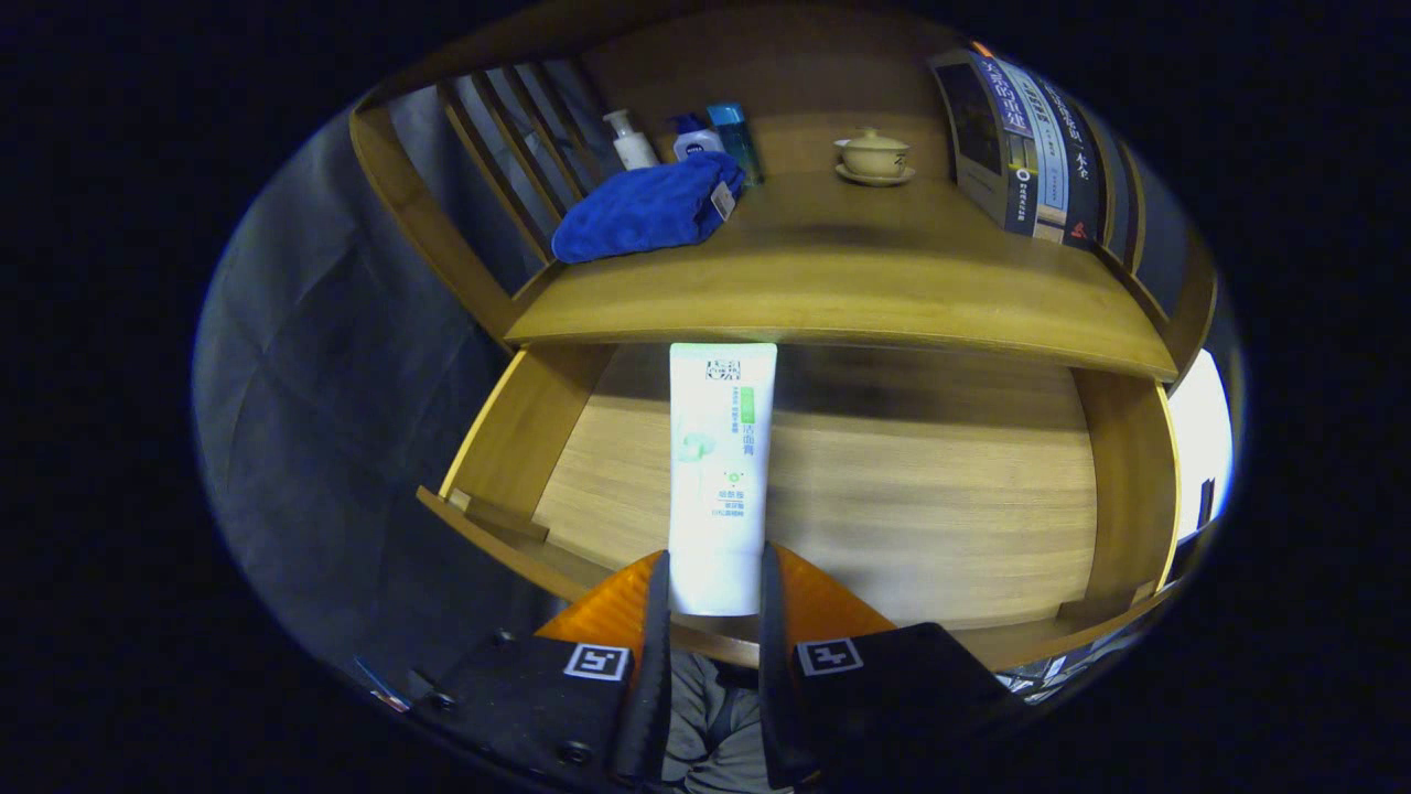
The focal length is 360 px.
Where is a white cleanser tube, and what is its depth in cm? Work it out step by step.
Pixel: (721, 462)
Edge pixels: (671, 479), (767, 480)
Size in pixels = √((767 − 671)² + (480 − 479)²) = 96 px
Actual size ≈ 3.6 cm
Distance from the camera = focal length × actual size ÷ size in pixels = 360 × 3.6 ÷ 96 = 13.5 cm
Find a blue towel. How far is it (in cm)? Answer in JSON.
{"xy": [645, 210], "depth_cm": 27.3}
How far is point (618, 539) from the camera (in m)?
0.295
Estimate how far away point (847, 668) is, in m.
0.052
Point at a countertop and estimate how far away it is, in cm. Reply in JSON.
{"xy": [837, 287], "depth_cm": 21.2}
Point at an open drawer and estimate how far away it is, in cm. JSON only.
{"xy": [938, 517], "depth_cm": 22.6}
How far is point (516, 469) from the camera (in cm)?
30.8
